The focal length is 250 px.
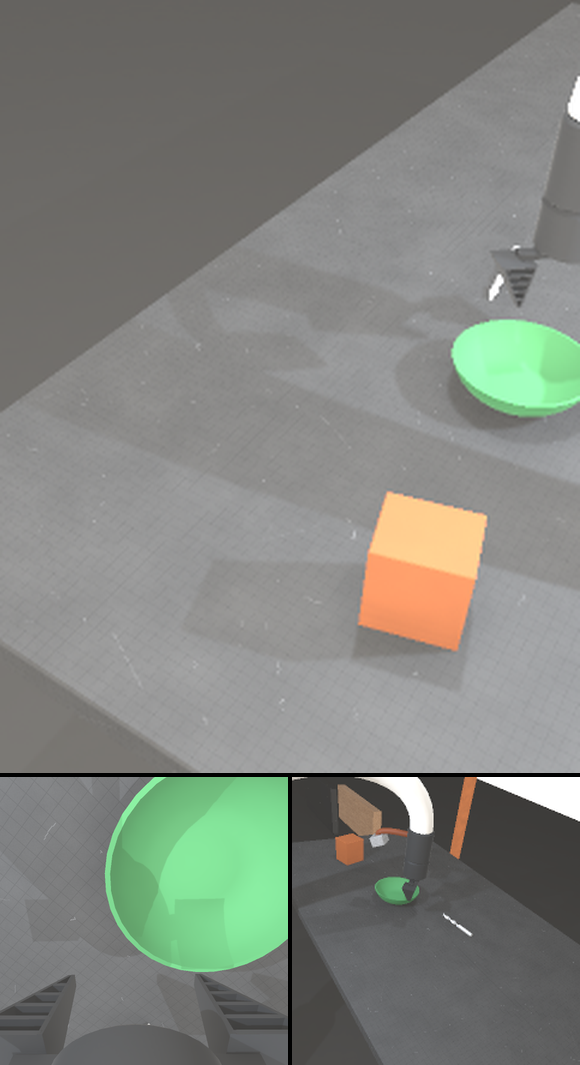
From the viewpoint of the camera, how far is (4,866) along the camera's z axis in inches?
6.68

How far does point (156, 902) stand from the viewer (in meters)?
0.18

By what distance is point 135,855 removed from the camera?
15.9 cm

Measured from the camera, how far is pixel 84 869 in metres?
0.17

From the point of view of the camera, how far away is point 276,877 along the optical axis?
0.17 meters

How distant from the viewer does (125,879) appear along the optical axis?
0.521 ft

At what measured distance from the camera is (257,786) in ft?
0.47

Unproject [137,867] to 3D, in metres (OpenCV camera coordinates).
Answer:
(-0.004, -0.035, 0.164)

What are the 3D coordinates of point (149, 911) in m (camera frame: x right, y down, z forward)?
(0.004, -0.006, 0.176)

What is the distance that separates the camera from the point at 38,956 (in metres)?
0.20

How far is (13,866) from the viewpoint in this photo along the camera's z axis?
17.0 cm

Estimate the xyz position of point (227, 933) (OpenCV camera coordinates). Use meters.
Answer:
(0.059, 0.009, 0.182)
